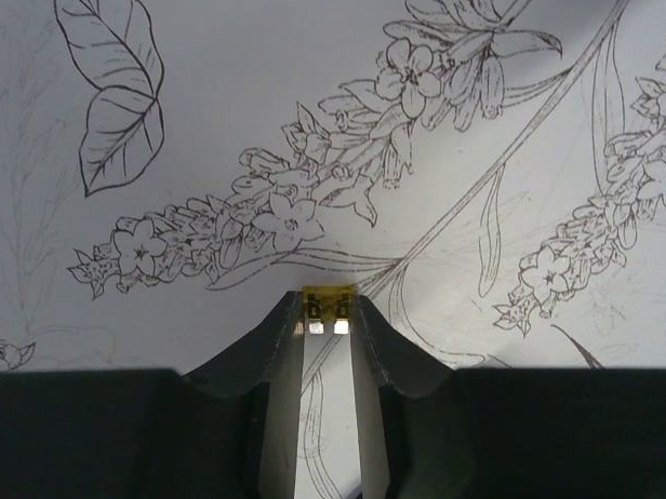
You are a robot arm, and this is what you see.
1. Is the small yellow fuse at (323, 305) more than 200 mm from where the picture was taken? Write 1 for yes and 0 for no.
0
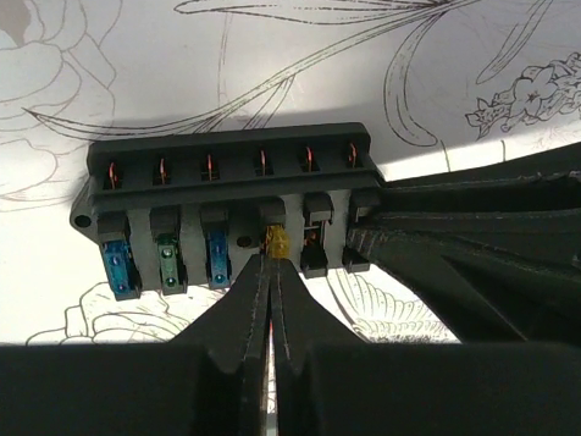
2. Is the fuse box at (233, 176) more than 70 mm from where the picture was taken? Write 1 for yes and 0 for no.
1
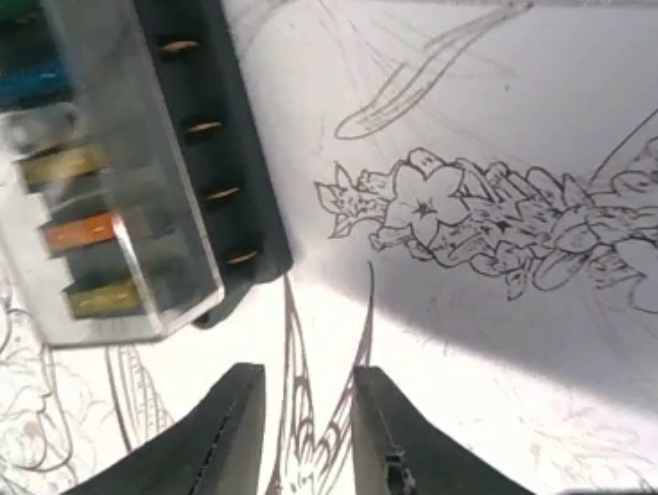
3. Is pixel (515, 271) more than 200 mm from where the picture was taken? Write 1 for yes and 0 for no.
0
